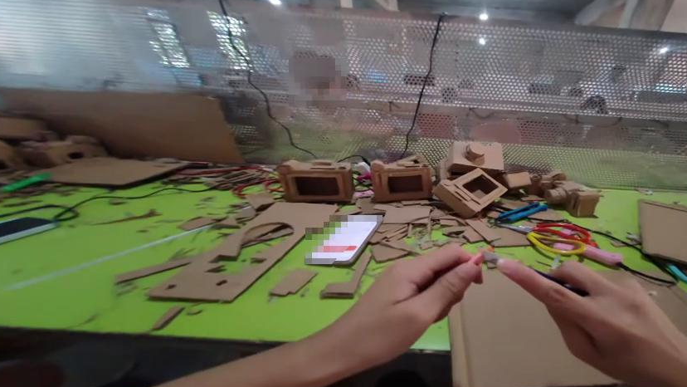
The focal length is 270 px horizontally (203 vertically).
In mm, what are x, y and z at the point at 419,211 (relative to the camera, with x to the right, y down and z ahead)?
(155, 52, 569)

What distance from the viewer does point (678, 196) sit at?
0.493 metres

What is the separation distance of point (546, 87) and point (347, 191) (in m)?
7.792

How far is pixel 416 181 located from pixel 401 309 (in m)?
0.508

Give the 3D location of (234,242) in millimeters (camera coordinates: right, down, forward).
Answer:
(-166, 110, 573)

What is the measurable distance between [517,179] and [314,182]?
2.352ft

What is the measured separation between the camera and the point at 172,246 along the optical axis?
2.006ft

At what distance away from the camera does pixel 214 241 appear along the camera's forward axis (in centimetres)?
60.2

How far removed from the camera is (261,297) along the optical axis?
427 millimetres

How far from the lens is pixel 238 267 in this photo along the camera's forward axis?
1.673ft

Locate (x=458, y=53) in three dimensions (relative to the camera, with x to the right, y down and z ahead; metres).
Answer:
(2.739, -4.781, 6.233)

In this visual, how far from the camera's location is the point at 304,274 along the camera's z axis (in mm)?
456

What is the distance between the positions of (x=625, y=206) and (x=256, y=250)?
85.6cm

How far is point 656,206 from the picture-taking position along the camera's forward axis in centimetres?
46.0

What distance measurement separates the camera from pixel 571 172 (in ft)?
2.434

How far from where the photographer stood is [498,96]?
6.313 metres

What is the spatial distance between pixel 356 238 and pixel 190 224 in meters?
0.345
